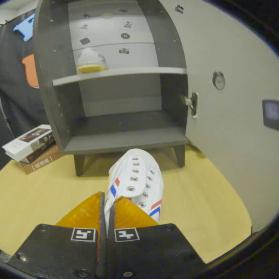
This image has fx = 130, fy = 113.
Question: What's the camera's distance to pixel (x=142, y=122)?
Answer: 479 mm

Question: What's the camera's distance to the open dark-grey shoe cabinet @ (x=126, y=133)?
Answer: 402 mm

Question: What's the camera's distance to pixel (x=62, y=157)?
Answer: 506 mm

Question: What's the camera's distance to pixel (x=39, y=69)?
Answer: 183 mm

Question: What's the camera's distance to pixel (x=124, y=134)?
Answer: 399 mm

